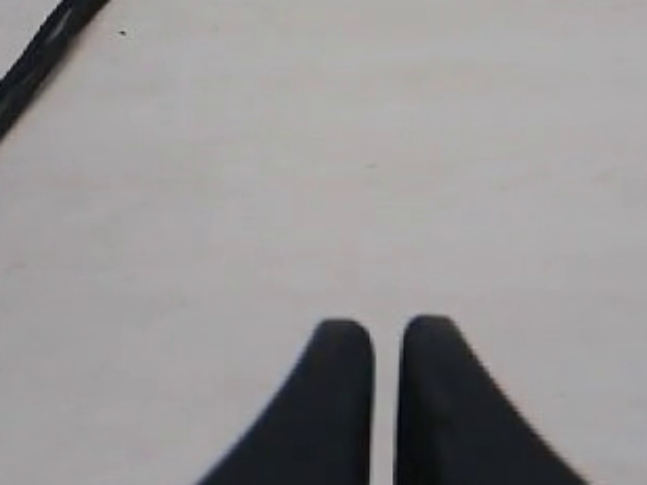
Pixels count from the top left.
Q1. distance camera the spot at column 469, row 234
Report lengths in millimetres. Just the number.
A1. 408

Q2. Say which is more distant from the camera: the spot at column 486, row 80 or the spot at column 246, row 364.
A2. spot at column 486, row 80

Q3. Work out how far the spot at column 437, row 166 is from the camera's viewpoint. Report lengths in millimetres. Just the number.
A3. 443

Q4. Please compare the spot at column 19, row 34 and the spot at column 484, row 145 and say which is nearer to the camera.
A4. spot at column 484, row 145

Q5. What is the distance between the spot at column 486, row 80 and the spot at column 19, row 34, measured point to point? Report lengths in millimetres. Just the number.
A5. 259

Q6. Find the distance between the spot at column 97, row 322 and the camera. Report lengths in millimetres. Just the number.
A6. 393

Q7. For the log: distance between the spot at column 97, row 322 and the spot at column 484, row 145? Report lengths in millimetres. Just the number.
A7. 180

